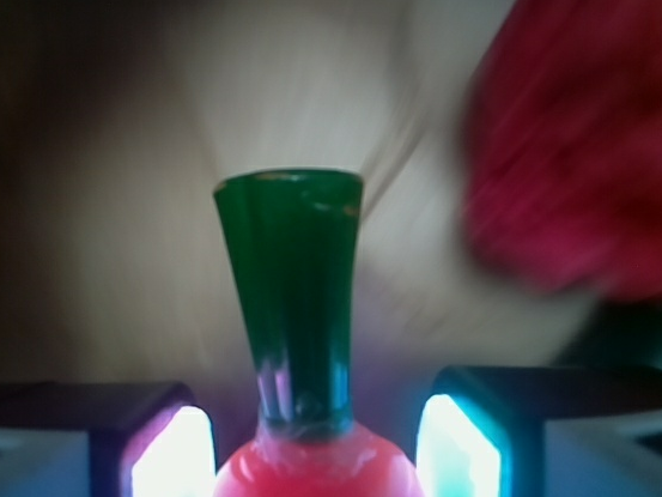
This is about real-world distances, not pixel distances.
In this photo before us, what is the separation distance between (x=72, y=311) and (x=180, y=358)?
0.107ft

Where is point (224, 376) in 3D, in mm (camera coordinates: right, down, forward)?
(-27, 33, 97)

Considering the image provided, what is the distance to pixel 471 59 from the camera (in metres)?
0.10

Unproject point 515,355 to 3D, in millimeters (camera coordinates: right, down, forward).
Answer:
(45, 26, 97)

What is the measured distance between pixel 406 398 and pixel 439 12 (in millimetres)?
94

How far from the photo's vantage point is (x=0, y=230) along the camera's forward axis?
98mm

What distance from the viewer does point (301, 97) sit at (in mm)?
96

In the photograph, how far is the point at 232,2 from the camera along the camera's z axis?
96 mm

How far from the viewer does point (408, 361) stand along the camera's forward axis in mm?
97

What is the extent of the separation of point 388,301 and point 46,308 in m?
0.09

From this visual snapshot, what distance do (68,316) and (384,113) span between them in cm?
9.7

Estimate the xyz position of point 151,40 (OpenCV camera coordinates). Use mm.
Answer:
(-45, -53, 96)

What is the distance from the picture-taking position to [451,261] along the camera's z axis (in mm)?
98

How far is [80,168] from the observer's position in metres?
0.10

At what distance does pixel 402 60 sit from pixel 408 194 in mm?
32

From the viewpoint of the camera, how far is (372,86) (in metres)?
0.10

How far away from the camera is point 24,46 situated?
0.10 meters

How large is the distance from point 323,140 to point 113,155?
5.4 centimetres
